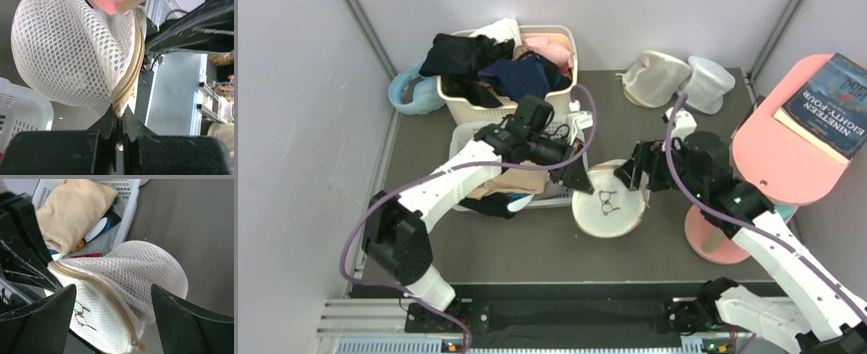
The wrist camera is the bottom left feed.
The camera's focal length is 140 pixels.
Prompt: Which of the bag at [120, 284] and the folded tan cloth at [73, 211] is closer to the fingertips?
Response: bag

